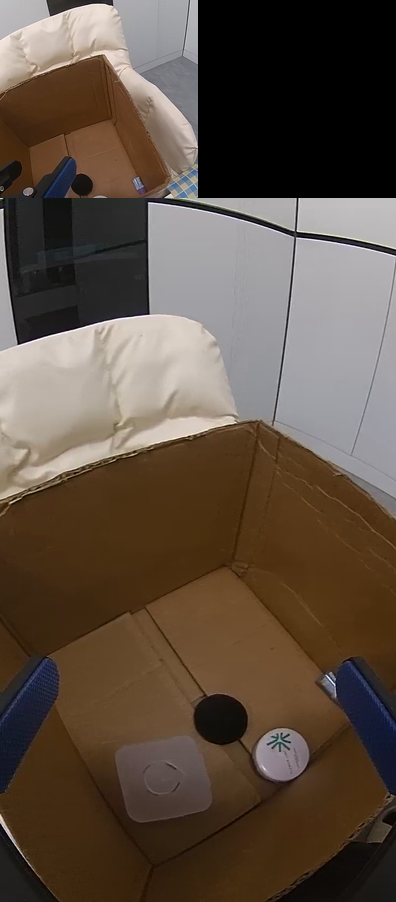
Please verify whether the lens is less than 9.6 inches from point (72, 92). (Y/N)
N
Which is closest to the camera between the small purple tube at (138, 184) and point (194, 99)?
The small purple tube at (138, 184)
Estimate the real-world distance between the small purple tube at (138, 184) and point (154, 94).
8.4 inches
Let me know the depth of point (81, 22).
18.3 inches
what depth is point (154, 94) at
13.9 inches
